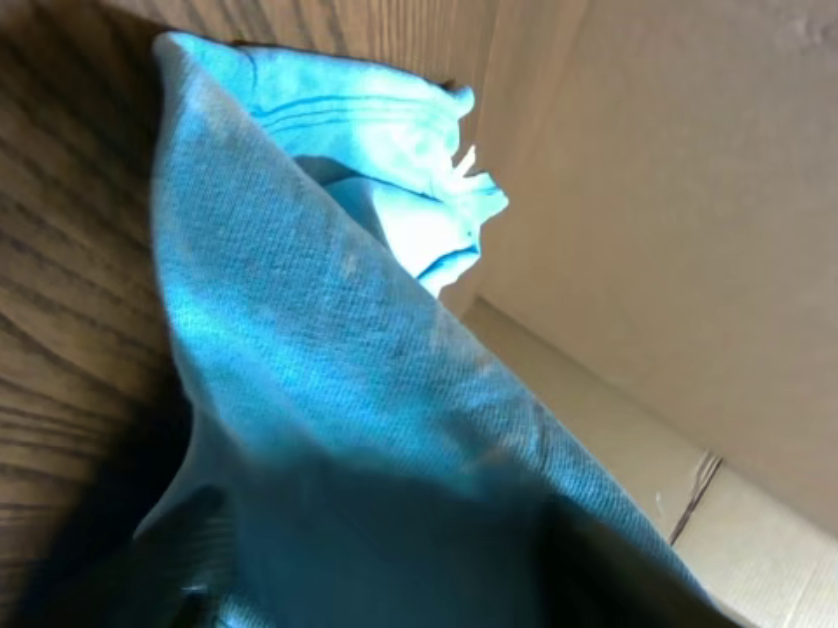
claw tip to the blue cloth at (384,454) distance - 0.7 inches.
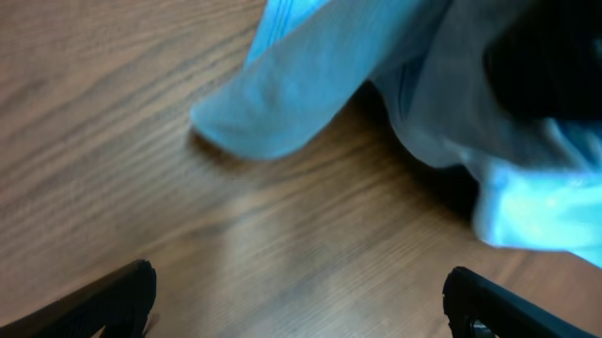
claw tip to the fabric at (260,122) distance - 4.4 inches.
